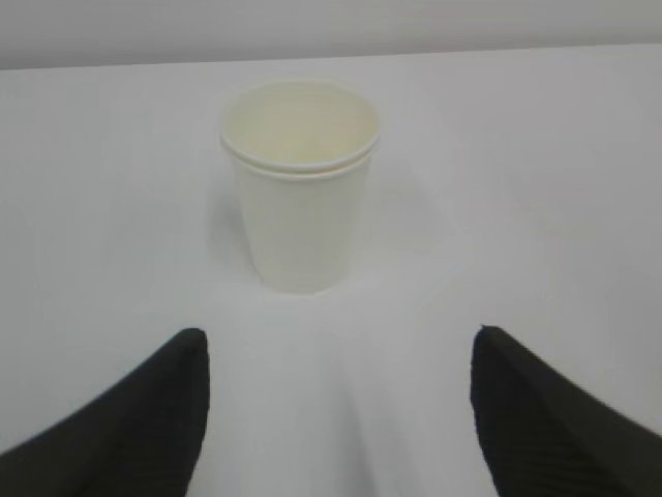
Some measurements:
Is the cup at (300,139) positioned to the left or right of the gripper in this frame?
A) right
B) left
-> B
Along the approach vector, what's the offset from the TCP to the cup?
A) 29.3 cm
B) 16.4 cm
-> B
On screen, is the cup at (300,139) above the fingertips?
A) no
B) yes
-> B
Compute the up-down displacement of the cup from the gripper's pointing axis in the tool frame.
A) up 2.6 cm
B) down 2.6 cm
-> A
